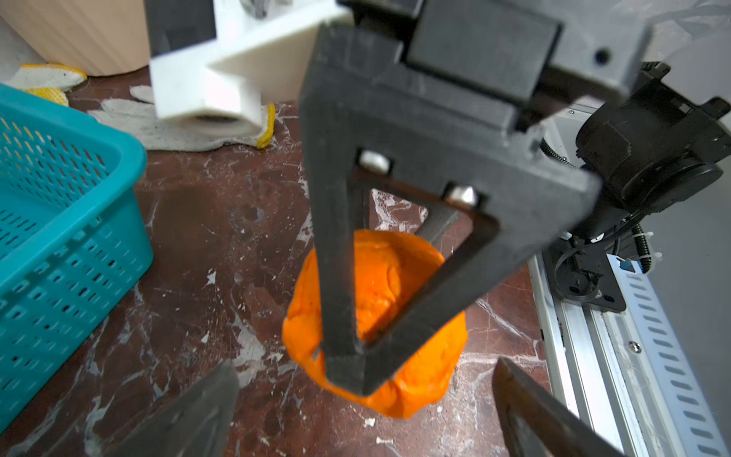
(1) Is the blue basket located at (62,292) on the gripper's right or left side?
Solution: left
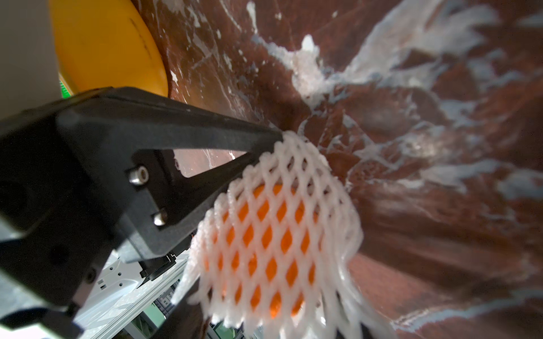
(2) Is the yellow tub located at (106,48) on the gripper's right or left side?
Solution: left
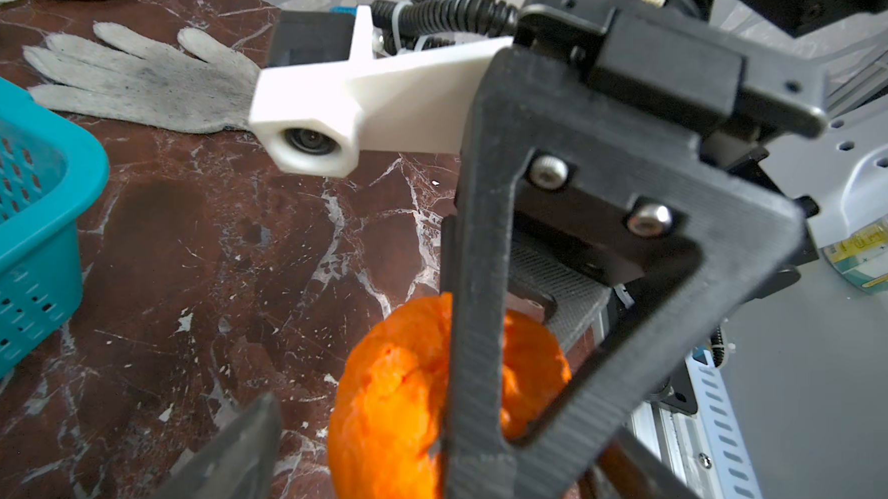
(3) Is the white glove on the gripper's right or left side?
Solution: left
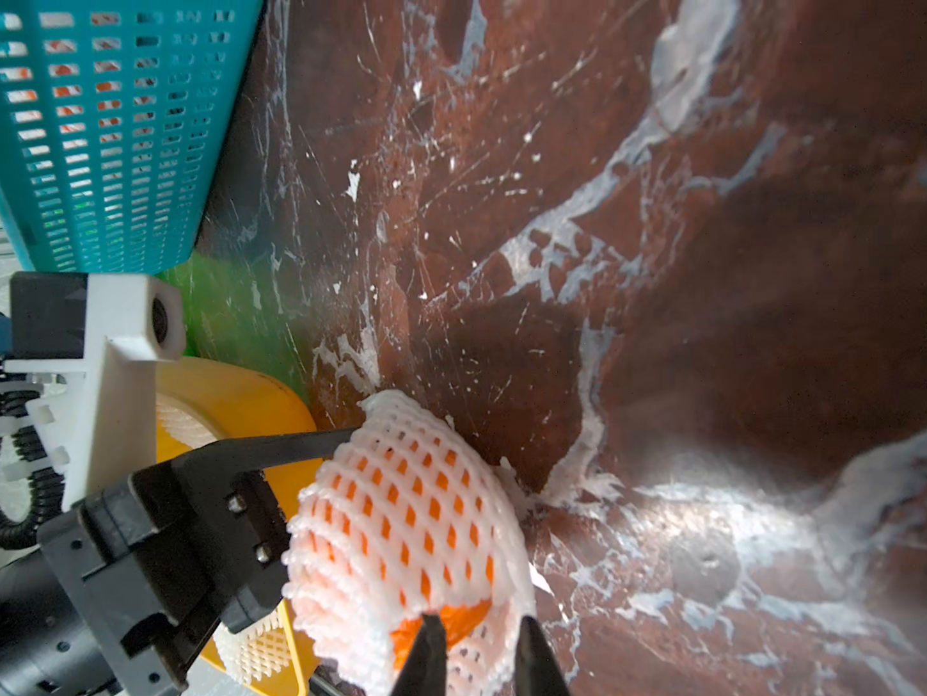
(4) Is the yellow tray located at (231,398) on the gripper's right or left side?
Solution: left
